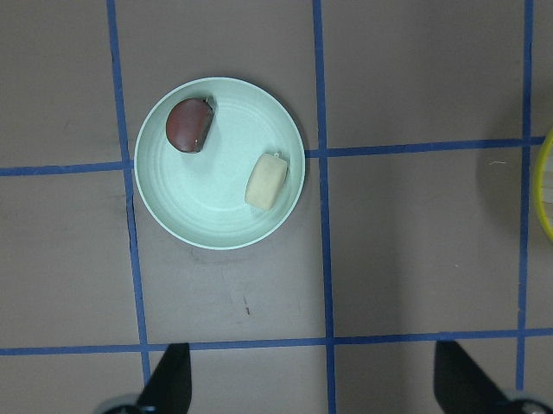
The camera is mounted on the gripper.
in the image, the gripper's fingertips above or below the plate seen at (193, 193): below
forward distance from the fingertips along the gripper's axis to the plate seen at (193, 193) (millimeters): 339
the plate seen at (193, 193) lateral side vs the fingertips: left
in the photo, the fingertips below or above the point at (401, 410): above
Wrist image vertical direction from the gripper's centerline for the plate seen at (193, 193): up
